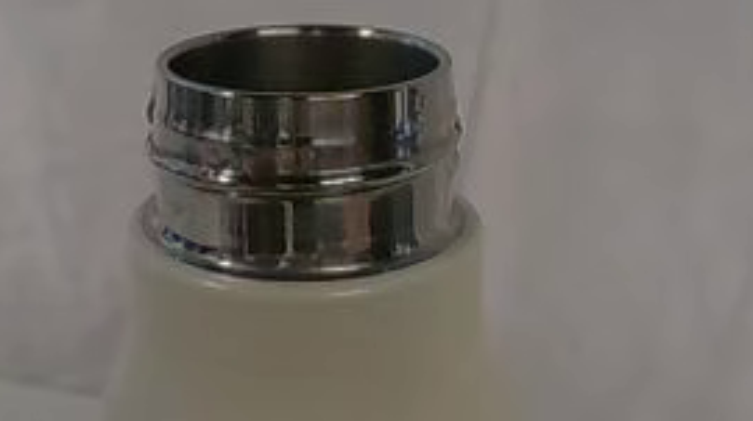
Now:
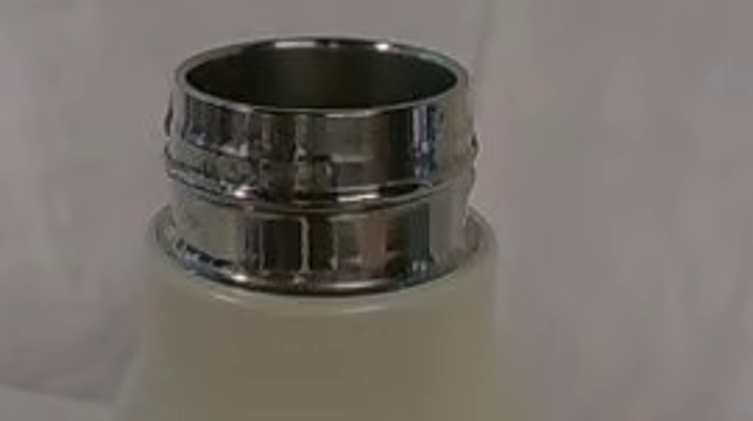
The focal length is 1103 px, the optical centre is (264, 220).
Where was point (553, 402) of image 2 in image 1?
[556, 401]
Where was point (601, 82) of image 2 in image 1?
[604, 80]
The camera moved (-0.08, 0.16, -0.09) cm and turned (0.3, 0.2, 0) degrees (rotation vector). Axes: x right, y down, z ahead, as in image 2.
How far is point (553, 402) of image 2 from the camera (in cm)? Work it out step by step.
In image 1: (556, 401)
Lens distortion: small
Corrected for the turn = (556, 401) rotated by (-0.3, -0.2, 0) degrees = (552, 407)
Parallax in y = 407 − 402 = 5 px, too small to triangulate
Depth by eye ≈ 49.2 cm
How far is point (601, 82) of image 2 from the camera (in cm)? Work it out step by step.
In image 1: (604, 80)
Lens distortion: small
Corrected for the turn = (604, 80) rotated by (-0.3, -0.2, 0) degrees = (600, 86)
Parallax in y = 86 − 82 = 4 px, too small to triangulate
Depth by eye ≈ 43.7 cm
